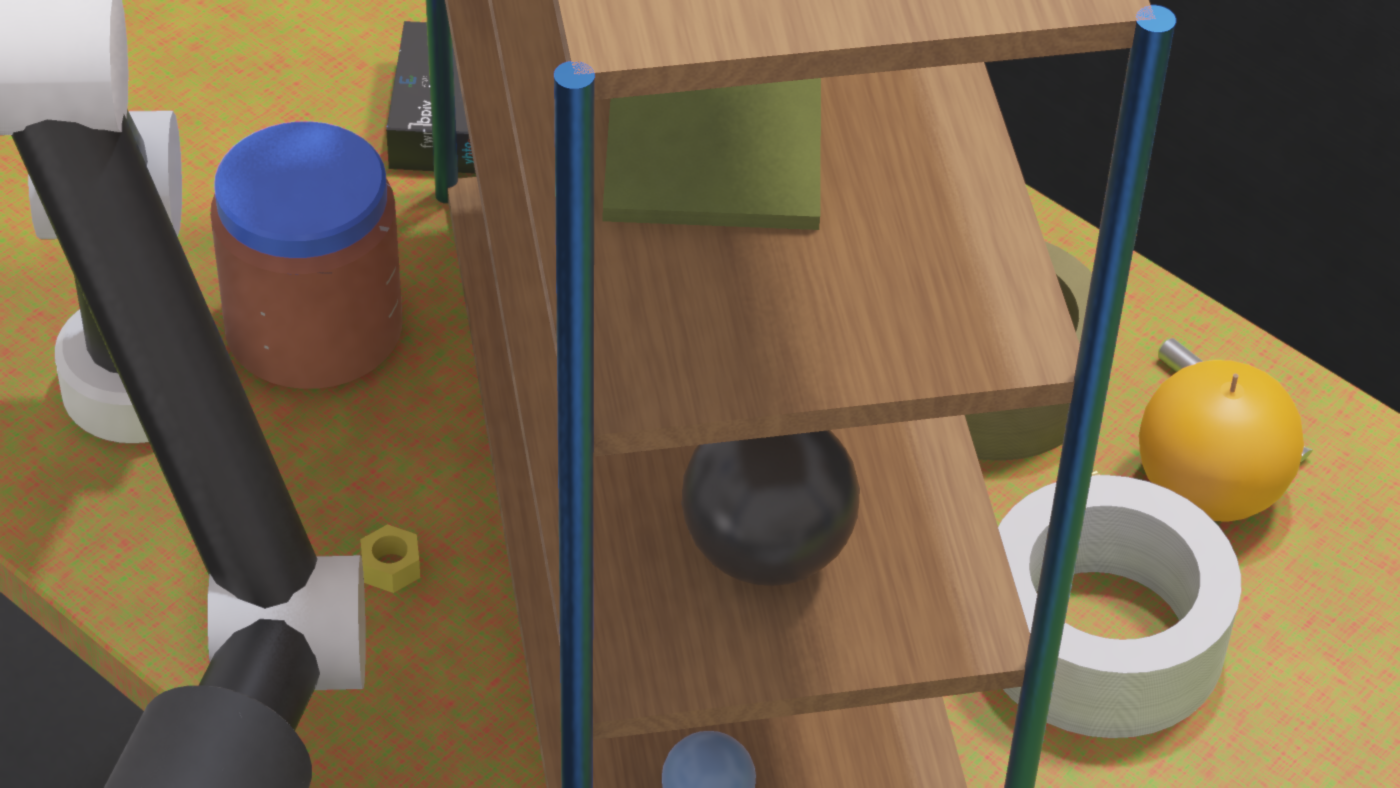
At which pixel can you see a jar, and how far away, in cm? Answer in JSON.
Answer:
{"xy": [307, 255], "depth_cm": 145.5}

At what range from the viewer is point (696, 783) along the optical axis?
52.14 inches

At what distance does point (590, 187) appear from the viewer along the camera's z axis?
97.0 centimetres

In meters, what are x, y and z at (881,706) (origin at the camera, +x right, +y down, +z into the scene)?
(0.080, 0.138, 1.396)

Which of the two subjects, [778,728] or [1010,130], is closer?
[778,728]

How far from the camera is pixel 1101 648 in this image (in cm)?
137.4

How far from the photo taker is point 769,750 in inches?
54.27

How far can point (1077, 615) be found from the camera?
1446 mm

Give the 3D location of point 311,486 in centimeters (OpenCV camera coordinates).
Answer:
(-18.2, 4.3, 148.5)

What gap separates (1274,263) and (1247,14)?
0.625 ft

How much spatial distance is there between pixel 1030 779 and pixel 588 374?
32.0cm

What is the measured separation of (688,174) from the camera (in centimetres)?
113.7

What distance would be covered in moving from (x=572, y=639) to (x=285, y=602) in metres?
0.198

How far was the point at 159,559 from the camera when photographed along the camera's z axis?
145.4cm

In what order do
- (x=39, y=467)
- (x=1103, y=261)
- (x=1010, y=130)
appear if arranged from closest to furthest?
(x=1103, y=261)
(x=39, y=467)
(x=1010, y=130)

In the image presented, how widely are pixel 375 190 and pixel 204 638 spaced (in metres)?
0.221

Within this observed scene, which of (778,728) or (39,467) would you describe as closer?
(778,728)

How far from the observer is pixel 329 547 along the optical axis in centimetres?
146.1

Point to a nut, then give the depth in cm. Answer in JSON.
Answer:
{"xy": [387, 545], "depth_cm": 145.4}
